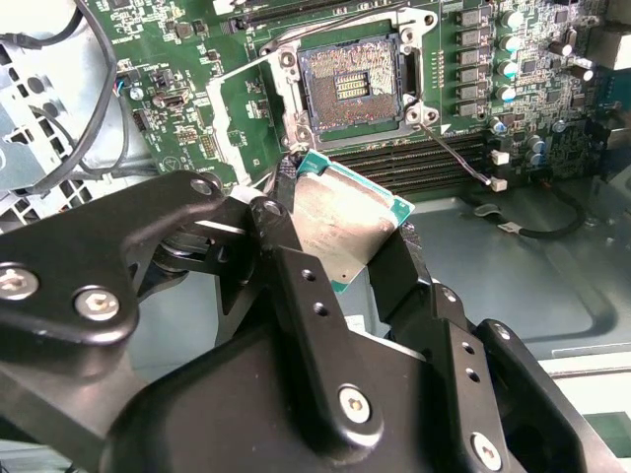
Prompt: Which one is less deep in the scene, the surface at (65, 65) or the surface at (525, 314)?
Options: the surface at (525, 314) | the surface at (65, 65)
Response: the surface at (525, 314)

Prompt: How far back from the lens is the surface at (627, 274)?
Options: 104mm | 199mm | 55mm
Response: 199mm

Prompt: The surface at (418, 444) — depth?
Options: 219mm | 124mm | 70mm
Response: 70mm

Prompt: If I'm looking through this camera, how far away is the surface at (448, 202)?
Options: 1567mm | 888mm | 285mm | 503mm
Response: 285mm

